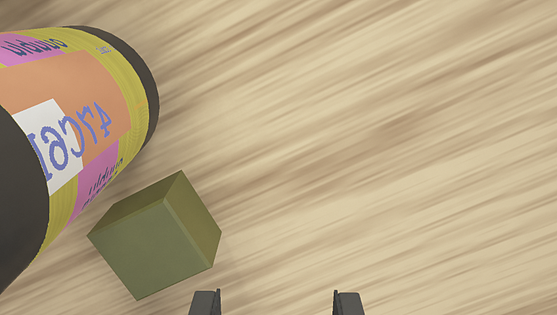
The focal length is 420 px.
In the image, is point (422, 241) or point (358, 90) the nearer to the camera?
point (358, 90)

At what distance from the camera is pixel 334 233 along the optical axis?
198mm

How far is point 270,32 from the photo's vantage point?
16.7 centimetres

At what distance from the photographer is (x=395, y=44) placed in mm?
168

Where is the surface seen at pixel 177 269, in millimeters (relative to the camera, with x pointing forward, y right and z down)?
(170, -41, 45)

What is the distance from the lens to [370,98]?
17.6cm

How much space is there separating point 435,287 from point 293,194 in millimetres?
87

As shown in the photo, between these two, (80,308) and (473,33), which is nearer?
(473,33)

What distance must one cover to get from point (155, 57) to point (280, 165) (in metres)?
0.069

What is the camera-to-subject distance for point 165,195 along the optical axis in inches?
6.34

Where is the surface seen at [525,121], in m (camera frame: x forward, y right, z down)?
(0.178, 0.105, -0.015)

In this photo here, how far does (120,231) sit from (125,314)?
7.5cm

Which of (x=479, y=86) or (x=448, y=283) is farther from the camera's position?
(x=448, y=283)

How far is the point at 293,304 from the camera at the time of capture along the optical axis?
0.212 m

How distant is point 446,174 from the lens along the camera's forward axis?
18.7 centimetres

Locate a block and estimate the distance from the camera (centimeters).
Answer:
(157, 236), 16.4 centimeters

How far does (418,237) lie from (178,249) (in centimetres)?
11.1

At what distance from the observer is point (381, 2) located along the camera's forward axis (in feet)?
0.533
